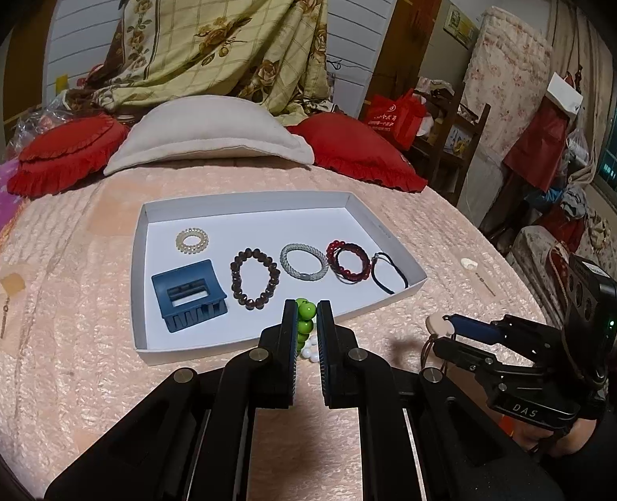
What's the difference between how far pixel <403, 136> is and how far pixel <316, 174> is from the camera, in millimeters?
568
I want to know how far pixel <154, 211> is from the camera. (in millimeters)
276
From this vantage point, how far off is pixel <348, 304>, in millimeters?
269
